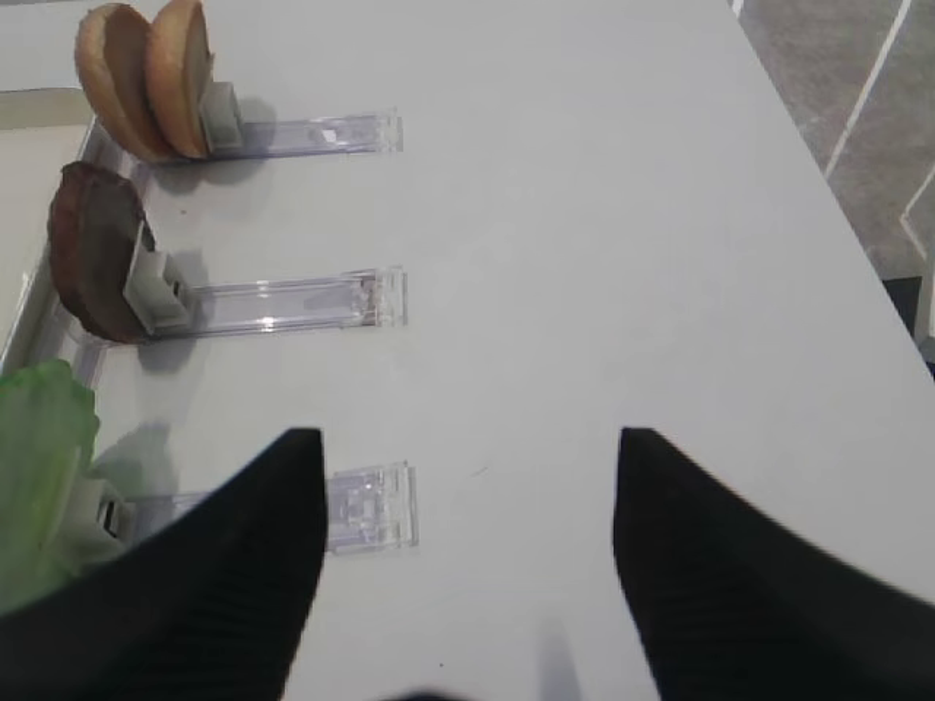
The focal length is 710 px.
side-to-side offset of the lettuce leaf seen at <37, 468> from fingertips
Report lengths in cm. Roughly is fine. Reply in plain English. The lateral shift required before the jaws line up with the lettuce leaf seen at <37, 468> is 15 cm to the left.
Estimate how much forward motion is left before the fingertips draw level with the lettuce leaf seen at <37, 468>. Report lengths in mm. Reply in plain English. The axial distance from the jaws to the lettuce leaf seen at <37, 468> is 110 mm.
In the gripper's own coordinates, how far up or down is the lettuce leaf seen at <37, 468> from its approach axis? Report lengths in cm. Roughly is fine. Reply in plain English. The up/down offset of the lettuce leaf seen at <37, 468> from the tool axis, in the tool frame, is 7 cm down.
